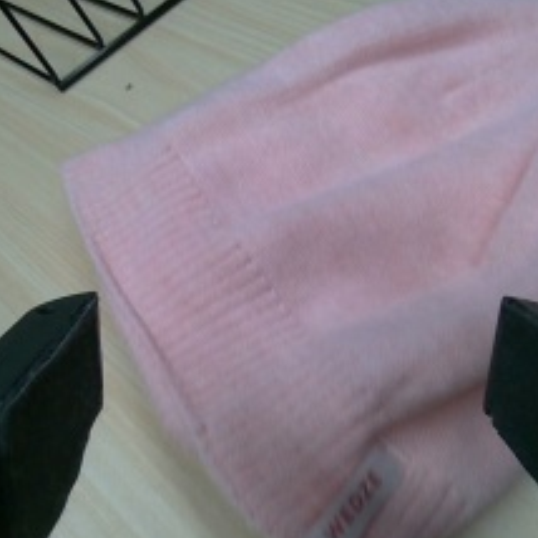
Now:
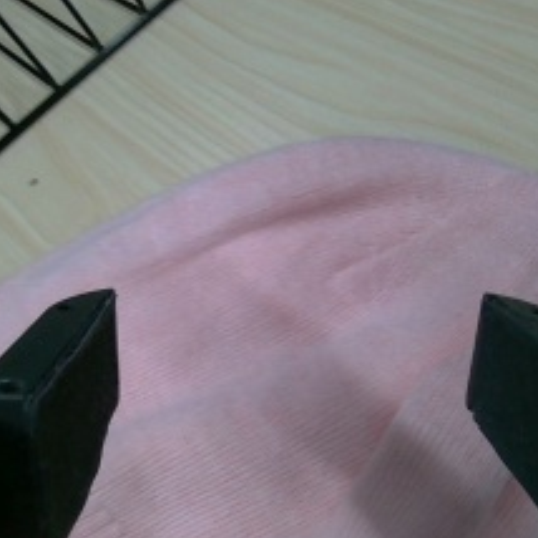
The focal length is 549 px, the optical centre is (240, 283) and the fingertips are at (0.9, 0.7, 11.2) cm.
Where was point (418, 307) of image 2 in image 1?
[521, 113]
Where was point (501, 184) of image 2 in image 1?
out of view
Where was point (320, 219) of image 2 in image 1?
[426, 54]
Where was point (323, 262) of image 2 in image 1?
[435, 84]
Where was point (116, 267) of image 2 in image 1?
[249, 97]
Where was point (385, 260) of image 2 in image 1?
[489, 79]
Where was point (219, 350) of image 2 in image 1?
[347, 159]
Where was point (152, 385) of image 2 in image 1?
[290, 186]
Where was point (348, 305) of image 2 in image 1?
[459, 118]
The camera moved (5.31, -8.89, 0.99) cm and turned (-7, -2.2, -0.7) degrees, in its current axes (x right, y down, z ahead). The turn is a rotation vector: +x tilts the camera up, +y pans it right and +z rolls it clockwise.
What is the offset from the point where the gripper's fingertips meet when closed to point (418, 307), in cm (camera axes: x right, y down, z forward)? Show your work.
Match in image 1: (521, 113)
Lens distortion: small
Corrected for the turn = (521, 113) rotated by (7, 2.2, 0.7) degrees = (565, 35)
Parallax in y = 35 - 307 = -272 px
Pixels from centre = 35 - 283 = -248 px
Depth = (focal length × move down - pixels from centre × move ahead) / parallax = (549 × (-8.89) - (-248) × 0.99) / (-272) = (-4880.61 - (-245.52)) / (-272) = -4635.09 / (-272) = 17.0 cm
Right of the camera = (x - centre x) × depth / focal length = (418 - 240) × 17.0 / 549 = 5.5 cm
Down from the camera = (y - centre y) × depth / focal length = (307 - 283) × 17.0 / 549 = 0.7 cm
From the fingertips = (right, down, depth) - fingertips = (5.5, 0.7, 17.0) - (0.9, 0.7, 11.2) = (4.6, 0.0, 5.8) cm
If I closed now, would that point be between the fingertips? no
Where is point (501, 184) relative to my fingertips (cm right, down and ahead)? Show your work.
Match in image 1: out of view, so can't triangulate
Estimated depth ≈ 16.6 cm
Right of the camera = (x - centre x) × depth / focal length = (501 - 240) × 16.6 / 549 = 7.9 cm
Down from the camera = (y - centre y) × depth / focal length = (184 - 283) × 16.6 / 549 = -3.0 cm
From the fingertips = (right, down, depth) - fingertips = (7.9, -3.0, 16.6) - (0.9, 0.7, 11.2) = (7.0, -3.7, 5.4) cm
If I closed now, would that point be between the fingertips? no
